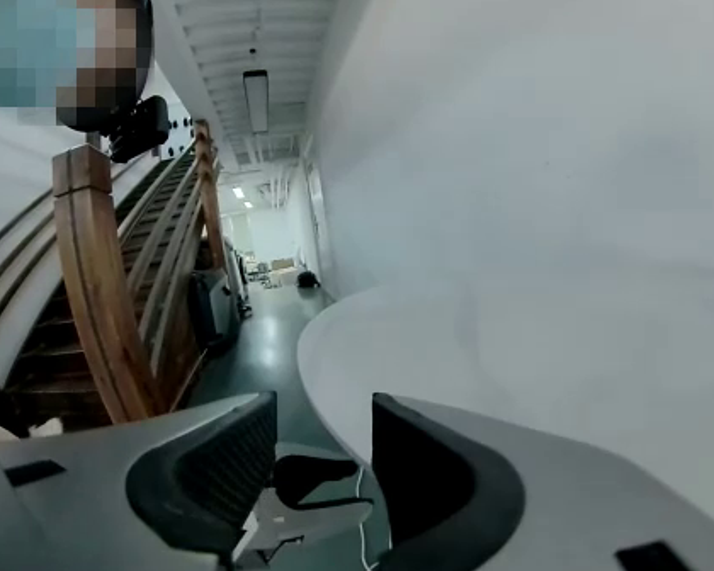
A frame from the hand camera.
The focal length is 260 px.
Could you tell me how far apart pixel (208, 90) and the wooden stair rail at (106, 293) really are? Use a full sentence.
Measured point to point, pixel (208, 90) and the wooden stair rail at (106, 293) are 2.61m apart.
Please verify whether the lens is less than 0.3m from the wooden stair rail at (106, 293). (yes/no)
No
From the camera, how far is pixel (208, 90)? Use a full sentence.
Pixel (208, 90) has a depth from the camera of 1.98m.
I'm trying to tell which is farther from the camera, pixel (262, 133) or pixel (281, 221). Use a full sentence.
Measured from the camera, the farther of pixel (262, 133) and pixel (281, 221) is pixel (281, 221).
